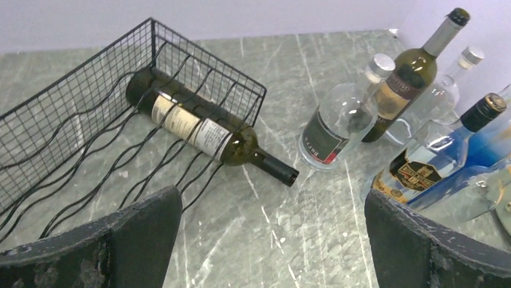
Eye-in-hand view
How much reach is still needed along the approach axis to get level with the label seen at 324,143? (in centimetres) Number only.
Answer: 27.0
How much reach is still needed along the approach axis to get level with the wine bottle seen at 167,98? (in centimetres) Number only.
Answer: 28.6
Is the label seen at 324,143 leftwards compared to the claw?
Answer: No.
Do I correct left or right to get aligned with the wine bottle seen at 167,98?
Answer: left
